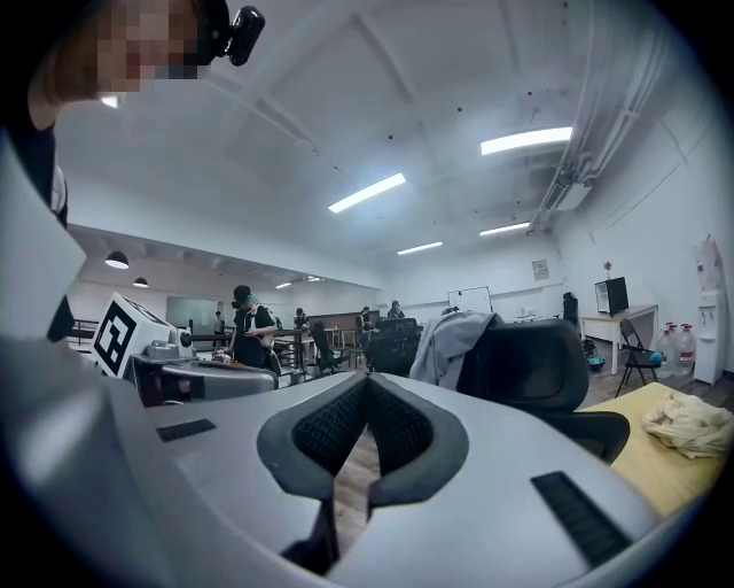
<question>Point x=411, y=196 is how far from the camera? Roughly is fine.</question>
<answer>334 centimetres from the camera.</answer>
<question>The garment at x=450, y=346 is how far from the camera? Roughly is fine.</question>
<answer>22 centimetres from the camera.</answer>
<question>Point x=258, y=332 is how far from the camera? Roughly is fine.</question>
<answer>164 centimetres from the camera.</answer>
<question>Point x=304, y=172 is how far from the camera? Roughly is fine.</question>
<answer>258 centimetres from the camera.</answer>
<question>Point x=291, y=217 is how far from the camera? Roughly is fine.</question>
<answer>367 centimetres from the camera.</answer>
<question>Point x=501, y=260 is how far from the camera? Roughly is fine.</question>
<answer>412 centimetres from the camera.</answer>
